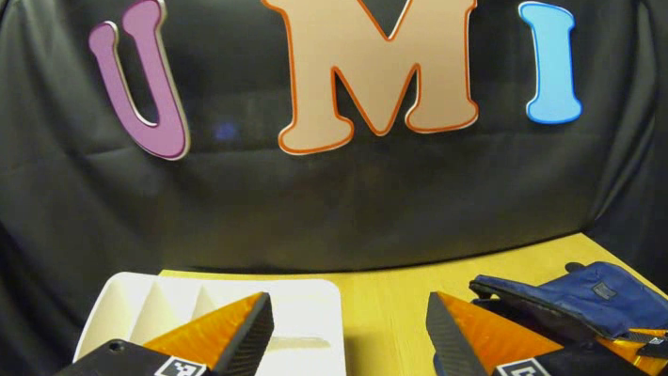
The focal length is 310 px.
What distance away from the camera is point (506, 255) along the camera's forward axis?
562 mm

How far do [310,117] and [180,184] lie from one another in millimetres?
269

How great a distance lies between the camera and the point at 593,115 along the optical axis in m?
0.42

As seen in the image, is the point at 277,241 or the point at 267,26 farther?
the point at 277,241

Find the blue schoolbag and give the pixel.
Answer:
(588,298)

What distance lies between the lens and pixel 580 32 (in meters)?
0.35

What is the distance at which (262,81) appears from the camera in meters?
0.40

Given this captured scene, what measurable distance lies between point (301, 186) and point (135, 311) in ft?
1.17

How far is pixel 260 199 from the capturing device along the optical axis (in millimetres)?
497

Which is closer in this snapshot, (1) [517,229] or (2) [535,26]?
(2) [535,26]

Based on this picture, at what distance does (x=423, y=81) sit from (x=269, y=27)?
0.24m

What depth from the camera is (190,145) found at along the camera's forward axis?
44.5cm

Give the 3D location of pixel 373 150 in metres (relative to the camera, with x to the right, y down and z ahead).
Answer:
(0.061, -0.064, 0.451)

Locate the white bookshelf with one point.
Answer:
(307, 356)

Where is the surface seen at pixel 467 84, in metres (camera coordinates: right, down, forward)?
(0.204, -0.181, 0.405)

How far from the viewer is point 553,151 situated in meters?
0.46

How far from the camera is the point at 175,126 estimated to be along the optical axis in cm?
42.7

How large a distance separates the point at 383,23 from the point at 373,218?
360 mm
